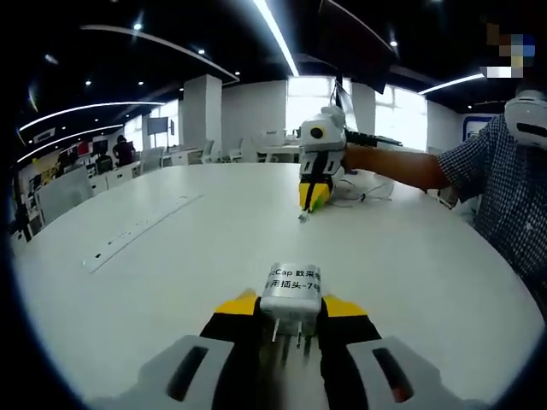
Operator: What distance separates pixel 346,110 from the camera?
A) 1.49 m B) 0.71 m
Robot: B
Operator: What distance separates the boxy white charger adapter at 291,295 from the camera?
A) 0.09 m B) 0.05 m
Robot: A
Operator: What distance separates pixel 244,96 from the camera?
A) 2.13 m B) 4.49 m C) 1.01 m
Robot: B
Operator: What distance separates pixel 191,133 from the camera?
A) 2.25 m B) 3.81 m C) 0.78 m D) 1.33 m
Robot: B
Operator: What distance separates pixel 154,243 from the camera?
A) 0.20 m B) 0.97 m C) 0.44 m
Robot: A
